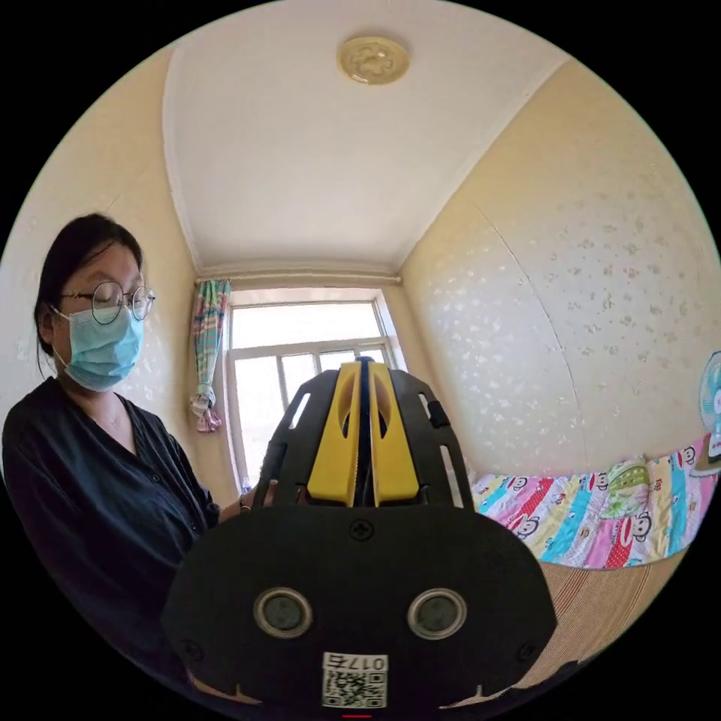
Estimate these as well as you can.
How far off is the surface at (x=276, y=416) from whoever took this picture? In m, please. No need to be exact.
1.8
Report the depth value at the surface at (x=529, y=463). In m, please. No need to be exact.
1.2
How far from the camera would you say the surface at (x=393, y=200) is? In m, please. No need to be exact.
1.6
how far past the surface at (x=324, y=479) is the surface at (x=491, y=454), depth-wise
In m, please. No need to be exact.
1.5
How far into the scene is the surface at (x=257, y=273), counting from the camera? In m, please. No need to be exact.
1.9
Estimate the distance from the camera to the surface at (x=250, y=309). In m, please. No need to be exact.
2.1
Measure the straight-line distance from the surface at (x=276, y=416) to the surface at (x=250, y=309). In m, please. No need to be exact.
1.2
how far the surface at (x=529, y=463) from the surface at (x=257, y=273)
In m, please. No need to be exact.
3.0
